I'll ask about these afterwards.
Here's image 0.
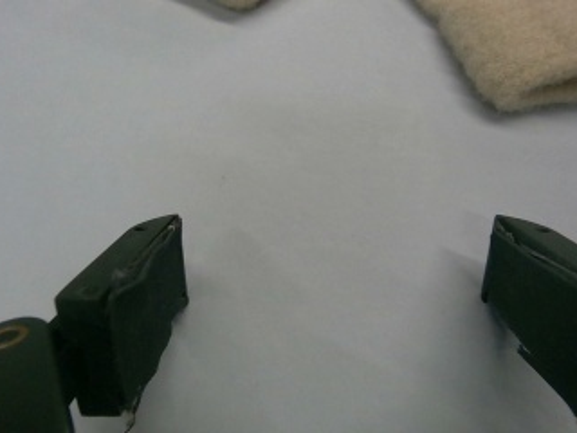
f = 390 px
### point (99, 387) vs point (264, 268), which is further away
point (264, 268)

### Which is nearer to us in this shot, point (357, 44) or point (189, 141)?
point (189, 141)

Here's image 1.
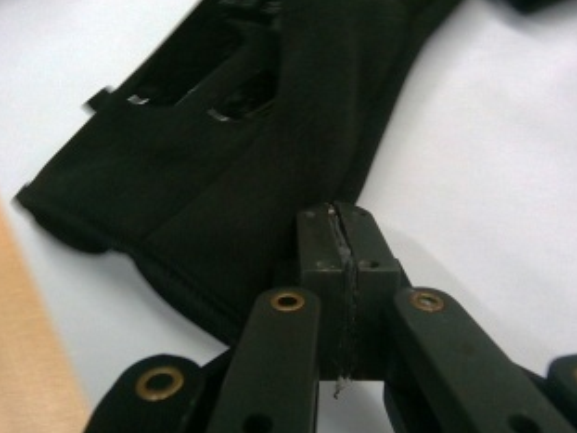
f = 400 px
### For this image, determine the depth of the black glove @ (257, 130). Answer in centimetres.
12.8

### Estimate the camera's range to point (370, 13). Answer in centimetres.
15.0

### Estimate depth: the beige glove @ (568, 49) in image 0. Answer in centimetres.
12.1

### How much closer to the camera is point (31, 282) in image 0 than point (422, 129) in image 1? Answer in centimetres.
2.6

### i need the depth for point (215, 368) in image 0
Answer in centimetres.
9.6

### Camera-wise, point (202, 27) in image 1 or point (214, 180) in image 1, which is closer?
point (214, 180) in image 1

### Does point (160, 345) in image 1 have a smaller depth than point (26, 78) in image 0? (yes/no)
Yes.

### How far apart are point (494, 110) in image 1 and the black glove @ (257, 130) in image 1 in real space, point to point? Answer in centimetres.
8.1

